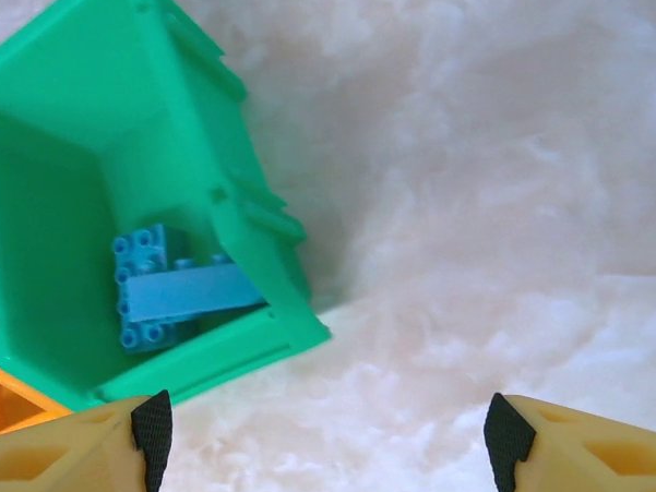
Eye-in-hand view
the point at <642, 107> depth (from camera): 18 centimetres
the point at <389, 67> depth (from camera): 22 centimetres
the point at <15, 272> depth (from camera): 19 centimetres
